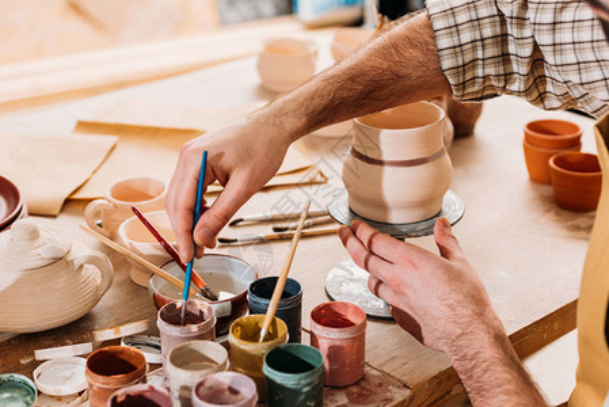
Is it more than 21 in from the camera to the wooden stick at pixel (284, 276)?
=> yes
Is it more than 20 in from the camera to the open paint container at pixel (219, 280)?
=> yes
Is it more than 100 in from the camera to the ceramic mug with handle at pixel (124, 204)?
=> no
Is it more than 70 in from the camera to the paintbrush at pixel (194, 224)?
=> no
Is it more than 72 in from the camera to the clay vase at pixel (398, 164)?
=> no
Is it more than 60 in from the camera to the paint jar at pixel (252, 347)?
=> no
